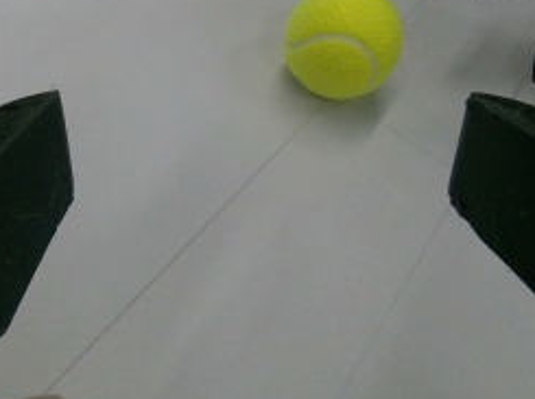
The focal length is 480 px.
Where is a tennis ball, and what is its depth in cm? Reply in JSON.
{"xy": [346, 22], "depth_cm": 24.5}
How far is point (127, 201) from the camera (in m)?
0.233
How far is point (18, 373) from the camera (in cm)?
18.2
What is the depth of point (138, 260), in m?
0.217
